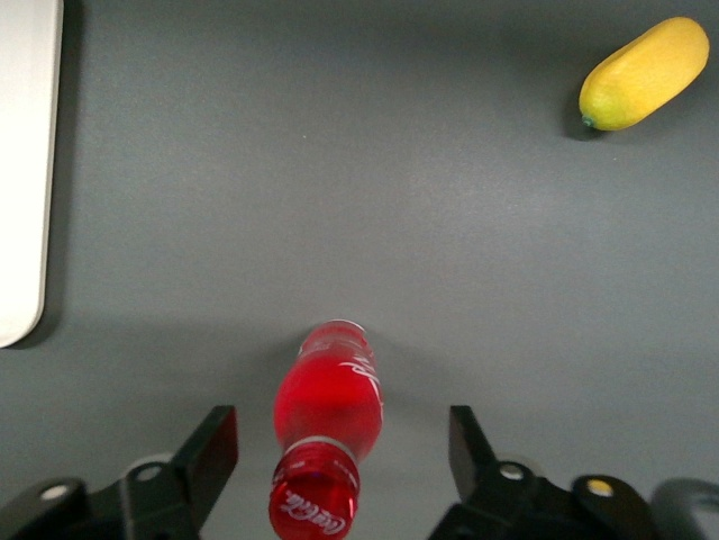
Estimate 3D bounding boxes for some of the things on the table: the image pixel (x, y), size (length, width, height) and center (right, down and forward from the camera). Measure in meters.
- yellow mango: [638, 79], [0.077, 0.044, 0.047], [0.182, -0.126, 0.285] m

